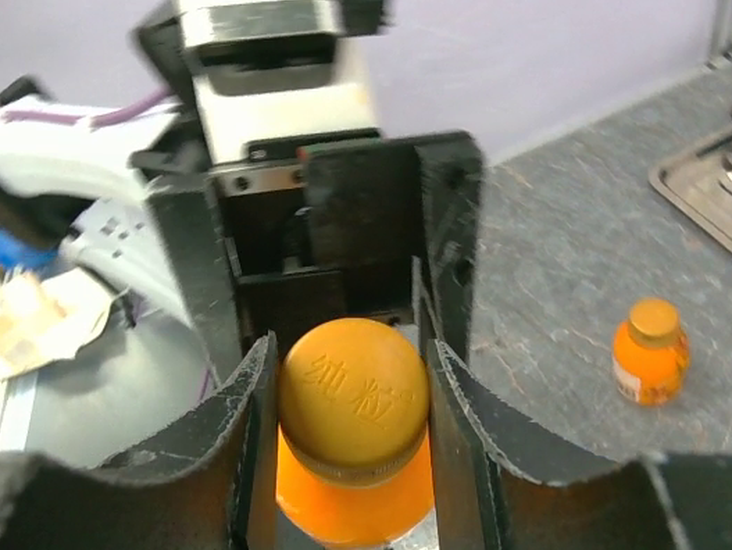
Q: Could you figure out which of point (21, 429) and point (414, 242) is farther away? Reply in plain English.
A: Point (21, 429), by depth.
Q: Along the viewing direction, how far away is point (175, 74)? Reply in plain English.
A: 0.248 metres.
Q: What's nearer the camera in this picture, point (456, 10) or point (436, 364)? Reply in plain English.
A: Pretty sure it's point (436, 364).
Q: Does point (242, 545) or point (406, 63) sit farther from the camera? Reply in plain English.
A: Point (406, 63) is further.
